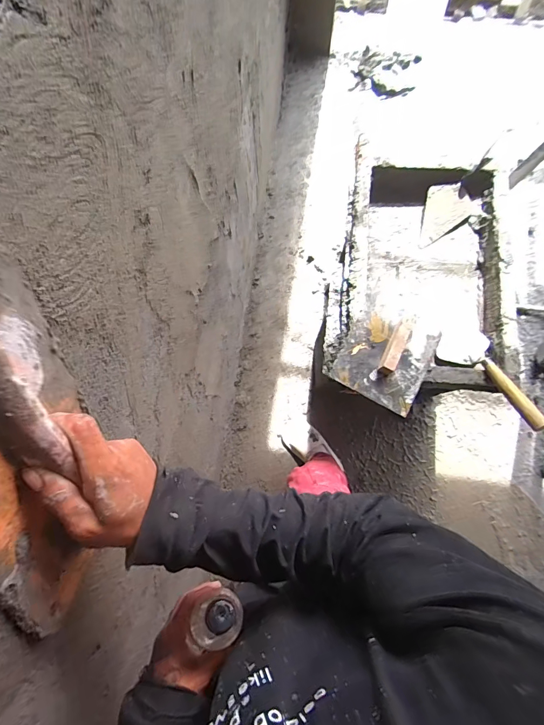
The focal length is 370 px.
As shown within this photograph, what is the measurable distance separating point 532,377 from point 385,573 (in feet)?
5.104

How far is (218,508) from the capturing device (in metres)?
0.353

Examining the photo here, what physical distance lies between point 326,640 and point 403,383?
0.702m

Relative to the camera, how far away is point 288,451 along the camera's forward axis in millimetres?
1450

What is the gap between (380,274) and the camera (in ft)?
3.741

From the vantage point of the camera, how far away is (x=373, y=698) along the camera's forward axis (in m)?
0.235

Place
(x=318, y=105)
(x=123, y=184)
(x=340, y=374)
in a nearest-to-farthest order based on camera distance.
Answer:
(x=123, y=184) < (x=340, y=374) < (x=318, y=105)

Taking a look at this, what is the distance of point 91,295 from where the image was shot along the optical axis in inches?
14.74

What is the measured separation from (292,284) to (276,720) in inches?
59.19

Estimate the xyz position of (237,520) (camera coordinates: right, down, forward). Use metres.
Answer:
(-0.034, 0.153, 0.355)

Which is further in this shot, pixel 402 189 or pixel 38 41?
pixel 402 189

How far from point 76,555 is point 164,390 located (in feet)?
0.978

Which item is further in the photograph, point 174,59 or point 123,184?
point 174,59

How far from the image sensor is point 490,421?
1.489m

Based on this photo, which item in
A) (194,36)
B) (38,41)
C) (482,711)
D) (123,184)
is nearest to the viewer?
(482,711)

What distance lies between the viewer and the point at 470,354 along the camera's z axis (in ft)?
3.415

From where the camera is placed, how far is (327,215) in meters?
1.697

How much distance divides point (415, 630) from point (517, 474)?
4.802 ft

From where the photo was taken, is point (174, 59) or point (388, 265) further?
point (388, 265)

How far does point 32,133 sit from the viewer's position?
0.267 metres

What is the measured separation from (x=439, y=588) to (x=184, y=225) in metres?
0.598

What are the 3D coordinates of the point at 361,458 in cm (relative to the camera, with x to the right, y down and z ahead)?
(35.6, 38.3, 145.9)

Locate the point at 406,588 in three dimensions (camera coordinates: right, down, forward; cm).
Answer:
(11.0, 18.5, 29.9)
